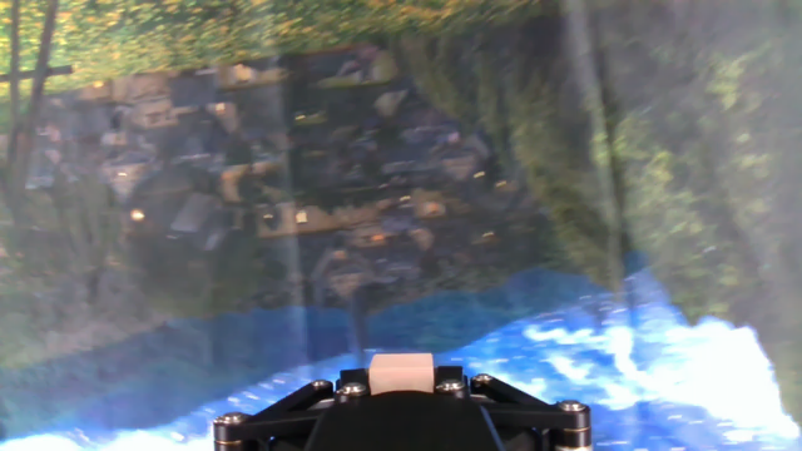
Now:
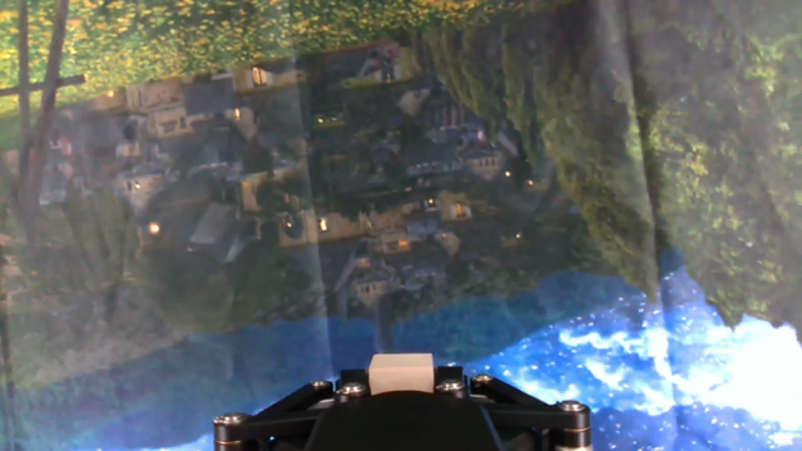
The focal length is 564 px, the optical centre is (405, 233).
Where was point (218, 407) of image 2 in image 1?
[197, 392]
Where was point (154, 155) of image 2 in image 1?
[139, 145]
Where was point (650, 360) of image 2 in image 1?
[611, 356]
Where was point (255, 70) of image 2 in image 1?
[238, 67]
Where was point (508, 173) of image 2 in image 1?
[480, 174]
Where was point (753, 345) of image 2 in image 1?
[713, 344]
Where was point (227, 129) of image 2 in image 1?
[210, 122]
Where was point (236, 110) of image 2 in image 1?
[219, 105]
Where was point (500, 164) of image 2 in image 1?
[473, 165]
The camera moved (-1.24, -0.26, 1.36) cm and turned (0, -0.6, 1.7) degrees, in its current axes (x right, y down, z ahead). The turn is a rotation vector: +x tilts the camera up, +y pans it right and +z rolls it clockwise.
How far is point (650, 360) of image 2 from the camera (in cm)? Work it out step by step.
In image 1: (611, 356)
Lens distortion: small
With the camera's turn undone = (611, 356) rotated by (0, 0.6, -1.7) degrees = (621, 350)
Disparity in x = 621 − 650 = -29 px
Pixels from centre = 621 − 405 = 216 px
Depth = (focal length × move right − pixels from centre × move ahead) ÷ disparity = (564 × (-1.24) − 216 × 1.36) ÷ (-29) = (-699.36 − 293.76) ÷ (-29) = -993.12 ÷ (-29) = 34.2 cm
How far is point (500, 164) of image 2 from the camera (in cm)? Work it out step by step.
In image 1: (473, 165)
Lens distortion: small
With the camera's turn undone = (473, 165) rotated by (0, 0.6, -1.7) degrees = (477, 163)
Disparity in x = 477 − 500 = -23 px
Pixels from centre = 477 − 405 = 72 px
Depth = (focal length × move right − pixels from centre × move ahead) ÷ disparity = (564 × (-1.24) − 72 × 1.36) ÷ (-23) = (-699.36 − 97.92) ÷ (-23) = -797.28 ÷ (-23) = 34.7 cm
